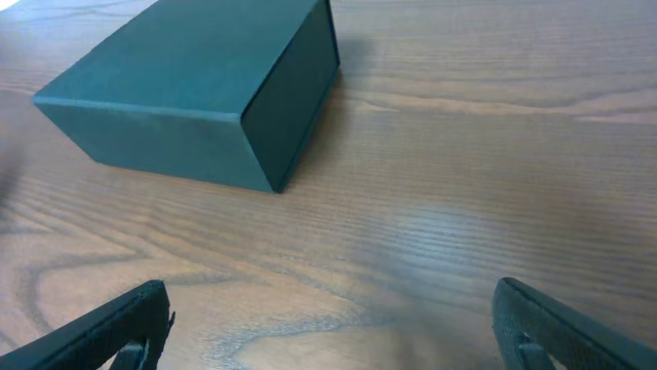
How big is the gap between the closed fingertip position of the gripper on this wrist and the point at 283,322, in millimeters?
128

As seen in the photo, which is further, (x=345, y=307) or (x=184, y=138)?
(x=184, y=138)

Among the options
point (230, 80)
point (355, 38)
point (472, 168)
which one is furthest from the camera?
point (355, 38)

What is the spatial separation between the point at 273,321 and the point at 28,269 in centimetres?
22.4

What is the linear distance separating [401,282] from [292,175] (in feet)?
0.412

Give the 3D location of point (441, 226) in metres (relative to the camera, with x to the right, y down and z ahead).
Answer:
(0.080, 0.029, 0.227)

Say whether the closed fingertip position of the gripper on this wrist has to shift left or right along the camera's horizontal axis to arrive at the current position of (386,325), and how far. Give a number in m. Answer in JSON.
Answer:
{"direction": "right", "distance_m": 0.036}

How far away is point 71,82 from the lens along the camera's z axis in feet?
0.896

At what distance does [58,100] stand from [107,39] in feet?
0.293

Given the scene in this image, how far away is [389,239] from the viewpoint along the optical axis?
22.9 cm

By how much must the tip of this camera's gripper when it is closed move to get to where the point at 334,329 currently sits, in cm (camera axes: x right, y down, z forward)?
(0.5, 5.3, 10.5)

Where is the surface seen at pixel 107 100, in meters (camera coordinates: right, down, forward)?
(-0.162, -0.062, 0.245)

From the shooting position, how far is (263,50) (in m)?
0.247

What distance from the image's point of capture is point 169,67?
258 millimetres

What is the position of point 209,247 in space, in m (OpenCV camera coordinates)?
(-0.088, 0.048, 0.254)

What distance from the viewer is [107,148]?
295 millimetres

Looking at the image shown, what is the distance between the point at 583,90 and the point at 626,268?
0.161 meters

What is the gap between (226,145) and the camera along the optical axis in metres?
0.231

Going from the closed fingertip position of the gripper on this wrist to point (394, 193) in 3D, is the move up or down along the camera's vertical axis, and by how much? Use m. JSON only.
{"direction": "up", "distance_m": 0.027}

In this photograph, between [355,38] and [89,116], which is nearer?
[89,116]

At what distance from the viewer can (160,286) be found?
0.311 feet

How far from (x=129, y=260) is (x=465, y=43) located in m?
0.376

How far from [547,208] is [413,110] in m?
0.135

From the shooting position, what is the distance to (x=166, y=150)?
0.265m

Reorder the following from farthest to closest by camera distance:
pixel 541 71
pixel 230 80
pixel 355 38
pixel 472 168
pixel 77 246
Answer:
pixel 355 38, pixel 541 71, pixel 77 246, pixel 472 168, pixel 230 80

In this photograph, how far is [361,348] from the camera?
0.190 meters

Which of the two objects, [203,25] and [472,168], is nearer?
[472,168]
